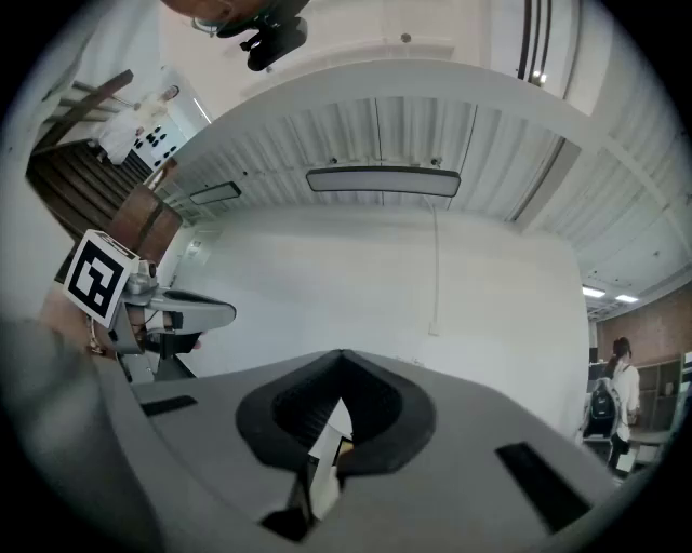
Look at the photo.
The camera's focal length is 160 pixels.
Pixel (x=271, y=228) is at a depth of 197 centimetres.
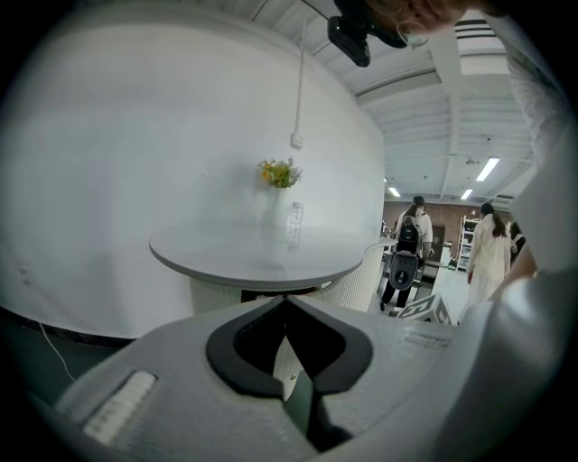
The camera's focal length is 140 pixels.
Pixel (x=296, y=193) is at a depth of 90 centimetres.
